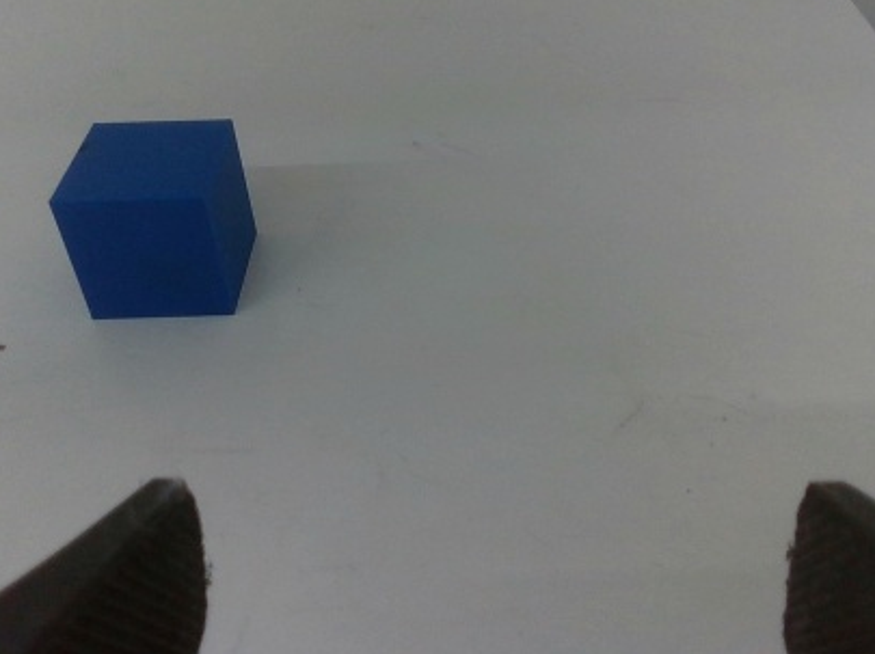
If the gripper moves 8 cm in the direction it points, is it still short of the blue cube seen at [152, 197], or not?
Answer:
yep
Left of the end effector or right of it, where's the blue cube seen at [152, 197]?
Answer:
Should be left.
